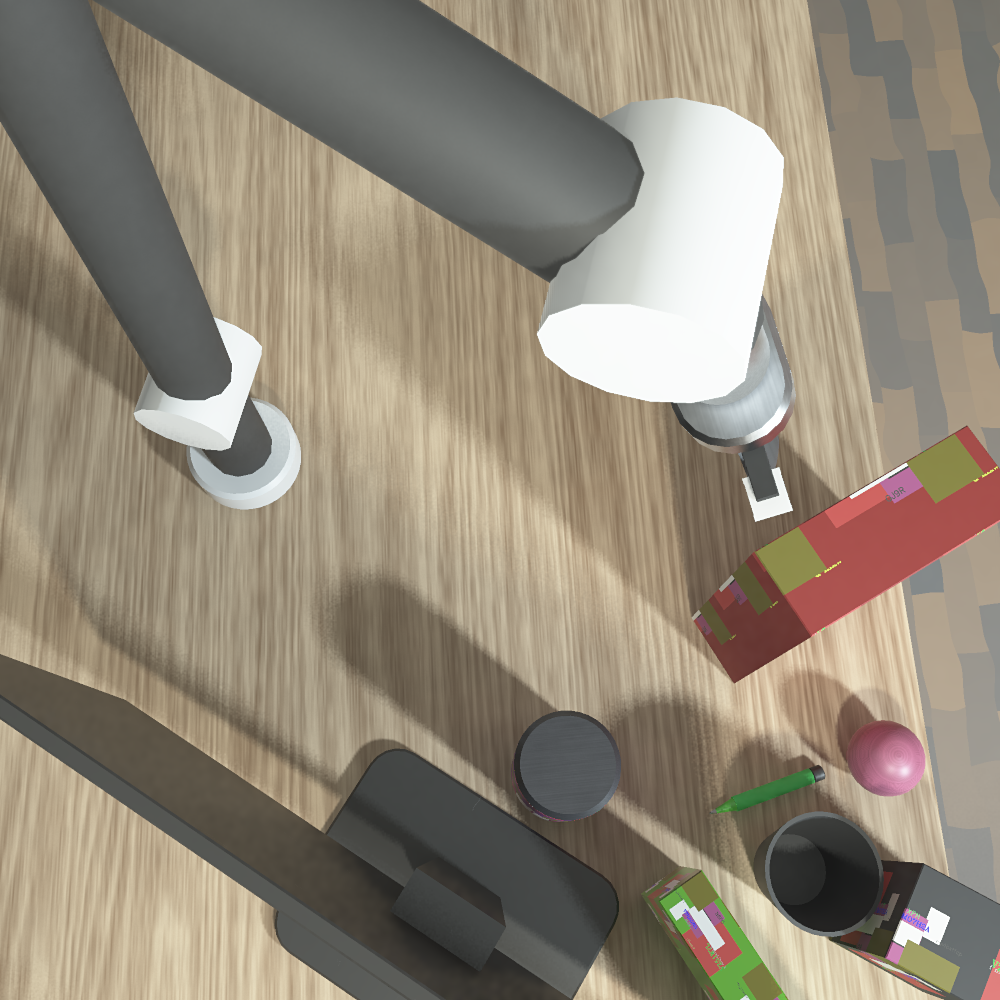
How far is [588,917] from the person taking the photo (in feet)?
2.691

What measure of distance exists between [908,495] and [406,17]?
0.489 meters

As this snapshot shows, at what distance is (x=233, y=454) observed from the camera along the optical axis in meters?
0.843

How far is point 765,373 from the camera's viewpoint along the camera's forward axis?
48.5 cm

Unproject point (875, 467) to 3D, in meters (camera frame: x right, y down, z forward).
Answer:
(0.320, -0.028, 0.936)

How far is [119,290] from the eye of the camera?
1.903 ft

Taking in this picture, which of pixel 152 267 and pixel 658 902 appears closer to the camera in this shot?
pixel 152 267

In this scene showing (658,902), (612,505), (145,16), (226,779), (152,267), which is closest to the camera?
(145,16)

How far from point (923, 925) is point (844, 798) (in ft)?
0.490

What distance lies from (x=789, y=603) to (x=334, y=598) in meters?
0.384

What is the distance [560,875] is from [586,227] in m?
0.613

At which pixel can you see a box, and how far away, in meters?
[851,553], 0.685 meters

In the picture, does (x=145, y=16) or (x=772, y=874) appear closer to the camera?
(x=145, y=16)

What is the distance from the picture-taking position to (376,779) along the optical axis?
0.848 metres

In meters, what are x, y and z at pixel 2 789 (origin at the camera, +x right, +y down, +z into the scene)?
(-0.385, 0.224, 0.852)

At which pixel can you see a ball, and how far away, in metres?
[886, 758], 0.812 metres

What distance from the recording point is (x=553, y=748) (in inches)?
29.84

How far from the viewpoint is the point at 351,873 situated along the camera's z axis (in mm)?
636

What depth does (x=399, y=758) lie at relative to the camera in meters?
0.852
